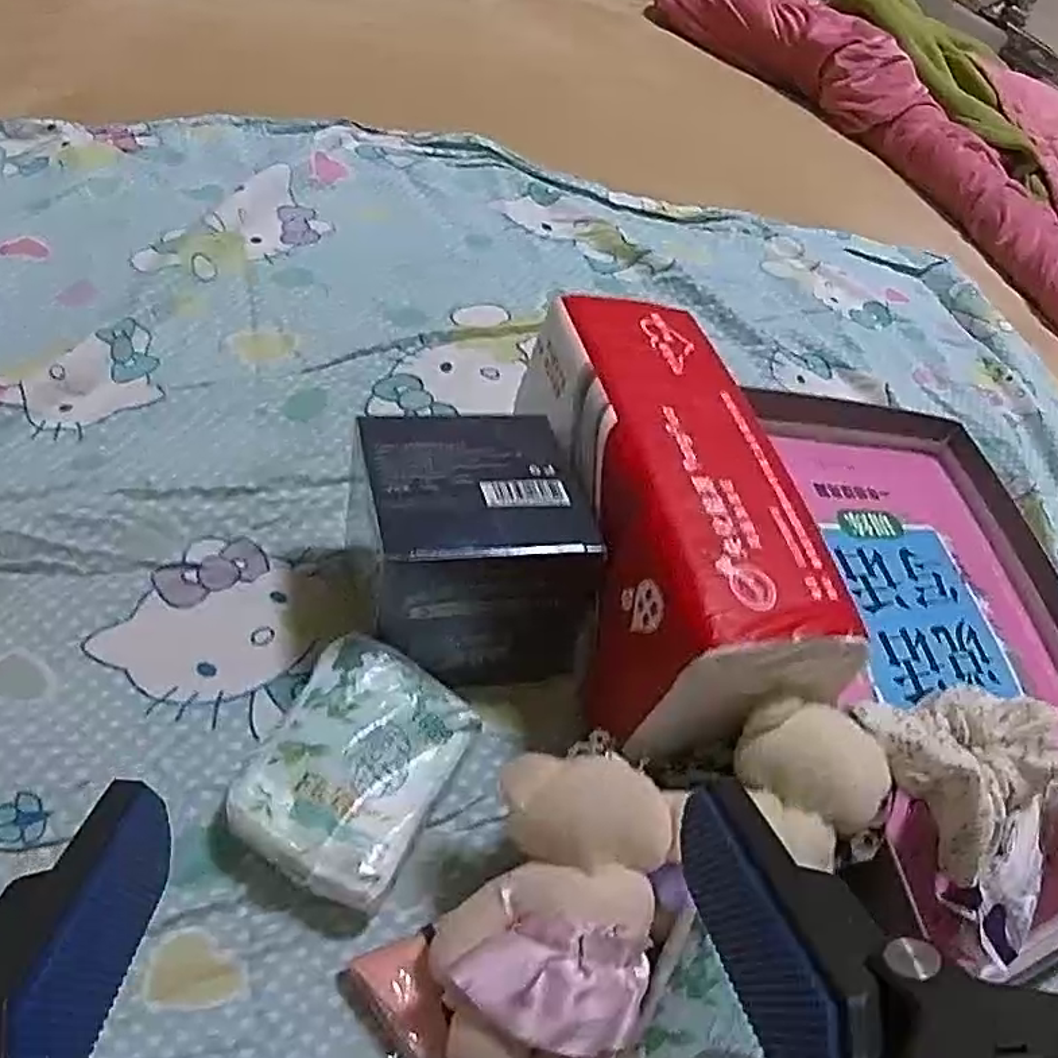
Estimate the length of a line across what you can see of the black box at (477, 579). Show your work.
True size ~ 9.7 cm
Edge pixels: (477, 417), (477, 683)
Size in the image = 683 - 417 = 266 px
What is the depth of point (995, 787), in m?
0.24
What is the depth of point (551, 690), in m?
0.31
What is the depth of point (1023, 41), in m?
1.78
